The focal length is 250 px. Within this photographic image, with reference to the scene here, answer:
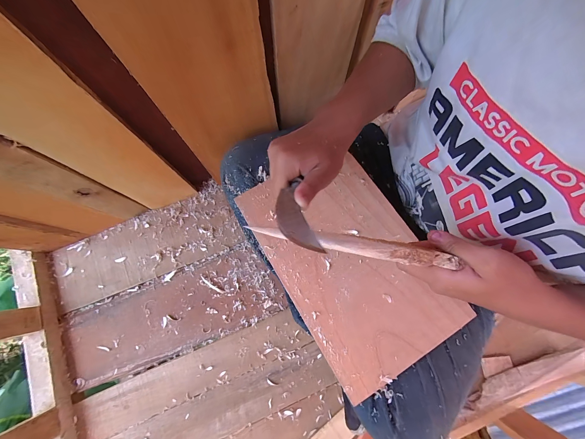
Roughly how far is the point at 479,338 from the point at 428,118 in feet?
1.08

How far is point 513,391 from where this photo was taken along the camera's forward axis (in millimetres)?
516

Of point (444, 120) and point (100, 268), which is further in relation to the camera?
point (100, 268)

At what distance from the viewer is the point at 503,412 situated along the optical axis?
1.711 feet

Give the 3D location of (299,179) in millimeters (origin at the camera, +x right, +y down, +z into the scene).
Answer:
(8, -43, 266)

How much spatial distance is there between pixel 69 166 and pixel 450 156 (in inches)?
21.00

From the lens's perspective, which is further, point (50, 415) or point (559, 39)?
point (50, 415)

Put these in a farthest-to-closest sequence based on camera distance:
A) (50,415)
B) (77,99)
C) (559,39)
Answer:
(50,415), (77,99), (559,39)

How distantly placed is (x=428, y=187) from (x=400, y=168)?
0.07 metres

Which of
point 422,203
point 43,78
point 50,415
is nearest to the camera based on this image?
point 43,78

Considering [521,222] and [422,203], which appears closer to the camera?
[521,222]

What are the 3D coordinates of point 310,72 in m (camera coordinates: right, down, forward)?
(0.028, -0.237, 0.406)

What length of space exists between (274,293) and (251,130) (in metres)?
0.36

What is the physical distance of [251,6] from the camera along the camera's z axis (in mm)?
281

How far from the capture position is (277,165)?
0.26m

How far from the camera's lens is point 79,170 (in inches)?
15.59

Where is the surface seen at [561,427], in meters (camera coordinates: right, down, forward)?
(1.216, 0.943, 1.139)

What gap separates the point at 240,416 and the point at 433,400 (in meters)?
0.39

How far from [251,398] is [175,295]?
275 millimetres

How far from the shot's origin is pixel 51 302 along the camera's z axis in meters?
0.56

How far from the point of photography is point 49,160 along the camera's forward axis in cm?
35.8

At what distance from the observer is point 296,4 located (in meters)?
0.30

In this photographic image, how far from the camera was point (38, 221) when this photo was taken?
466 millimetres
